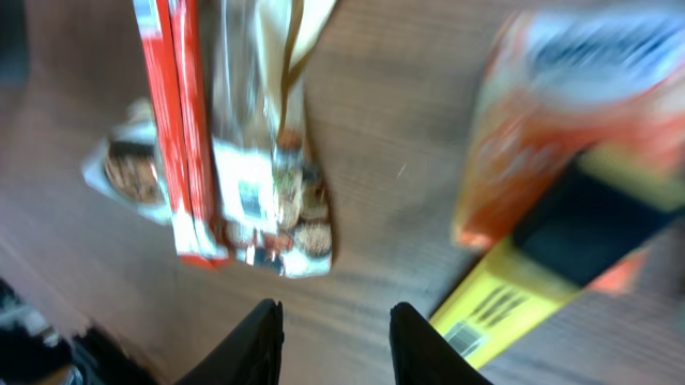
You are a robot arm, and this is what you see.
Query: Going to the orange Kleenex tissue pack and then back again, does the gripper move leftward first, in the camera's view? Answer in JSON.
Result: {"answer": "no"}
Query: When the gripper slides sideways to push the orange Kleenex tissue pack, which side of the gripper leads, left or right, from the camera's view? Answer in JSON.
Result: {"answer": "right"}
